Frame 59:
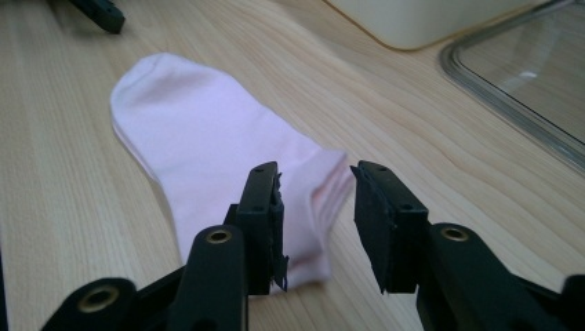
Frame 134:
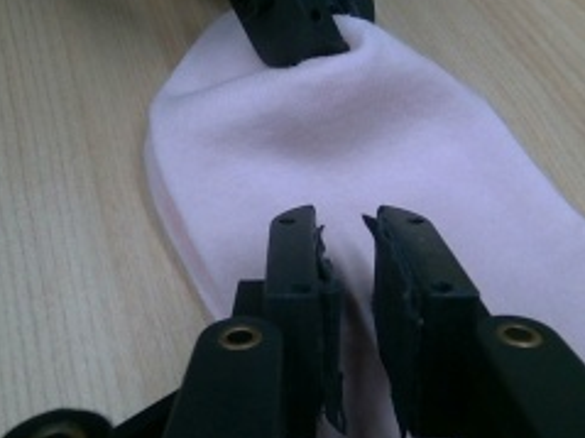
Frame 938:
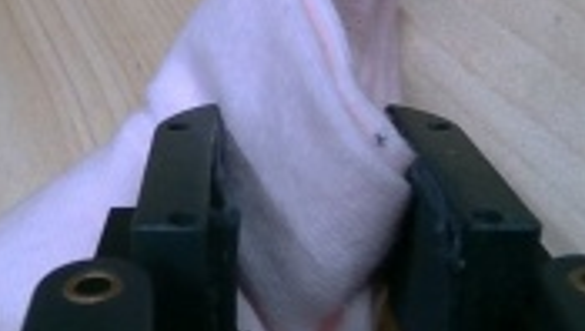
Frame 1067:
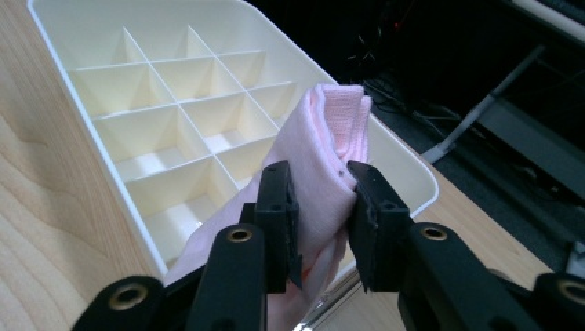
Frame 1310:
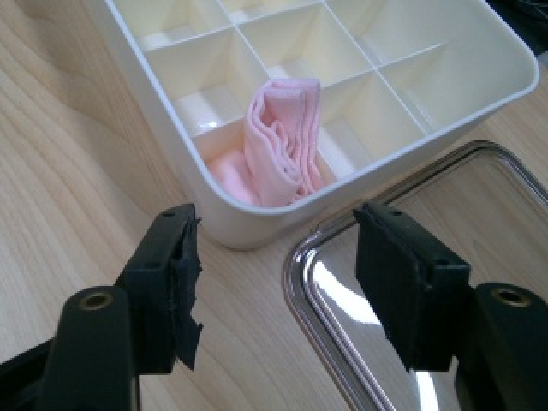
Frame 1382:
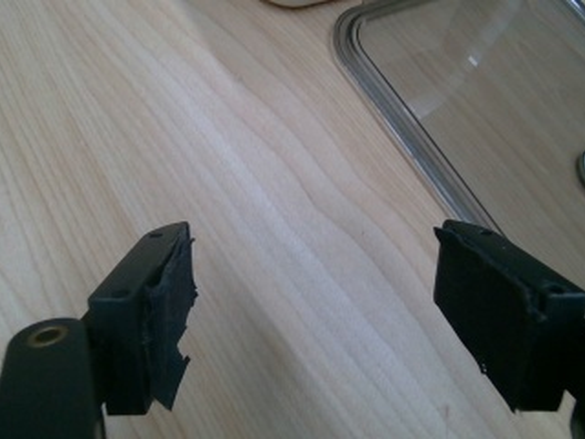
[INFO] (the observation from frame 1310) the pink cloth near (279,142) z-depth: 17.3 cm
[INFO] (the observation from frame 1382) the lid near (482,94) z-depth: 22.6 cm
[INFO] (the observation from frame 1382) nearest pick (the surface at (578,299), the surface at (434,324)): the surface at (578,299)
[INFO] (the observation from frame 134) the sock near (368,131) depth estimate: 11.4 cm
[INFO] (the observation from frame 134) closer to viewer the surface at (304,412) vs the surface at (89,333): the surface at (304,412)
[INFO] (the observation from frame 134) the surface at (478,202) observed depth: 10.9 cm
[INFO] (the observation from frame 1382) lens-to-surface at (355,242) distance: 17.1 cm
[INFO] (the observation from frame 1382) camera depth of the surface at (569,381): 6.8 cm
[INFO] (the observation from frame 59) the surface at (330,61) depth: 23.5 cm
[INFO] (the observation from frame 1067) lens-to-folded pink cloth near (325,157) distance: 8.8 cm
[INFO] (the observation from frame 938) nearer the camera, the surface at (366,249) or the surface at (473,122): the surface at (366,249)
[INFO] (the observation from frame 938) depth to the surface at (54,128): 13.9 cm
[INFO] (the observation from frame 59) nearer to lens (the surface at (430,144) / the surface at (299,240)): the surface at (299,240)
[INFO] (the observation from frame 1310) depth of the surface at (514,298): 6.9 cm
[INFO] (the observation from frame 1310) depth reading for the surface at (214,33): 20.6 cm
